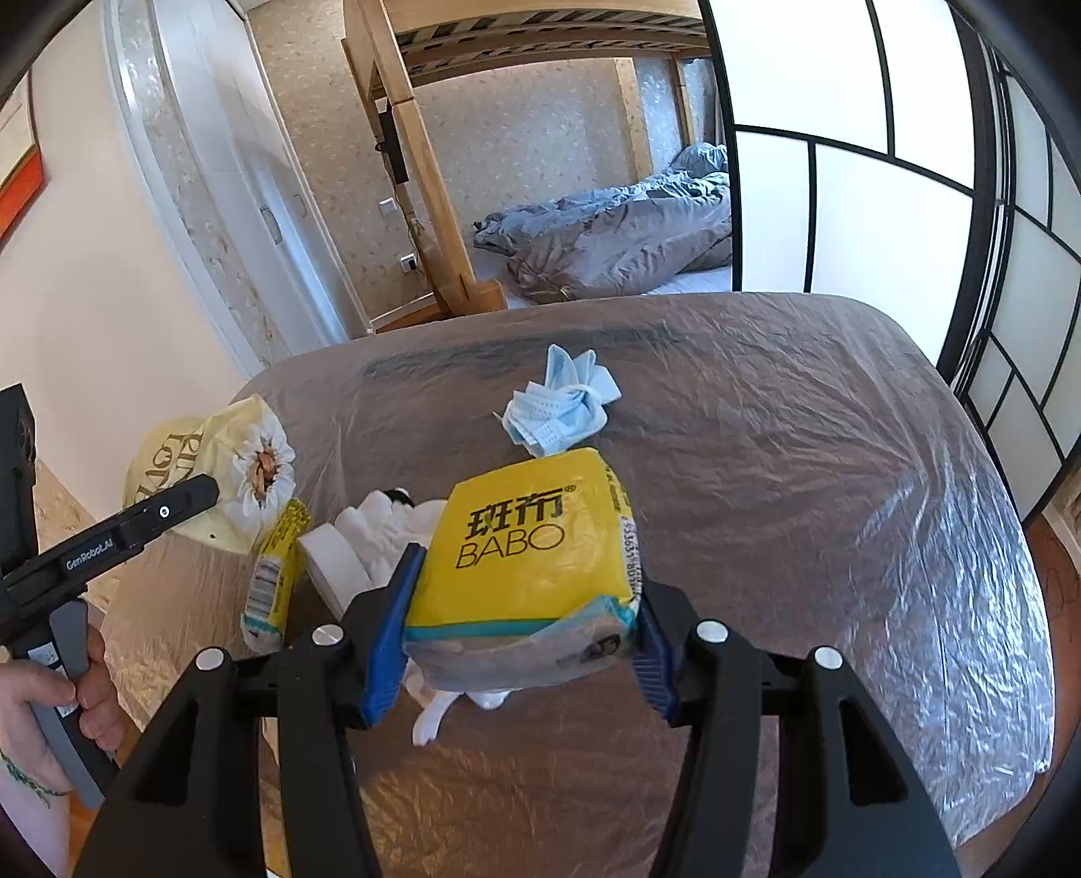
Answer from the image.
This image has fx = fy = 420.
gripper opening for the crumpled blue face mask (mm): 45
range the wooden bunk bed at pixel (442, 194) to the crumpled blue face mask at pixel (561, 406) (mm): 1034
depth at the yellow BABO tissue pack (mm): 99
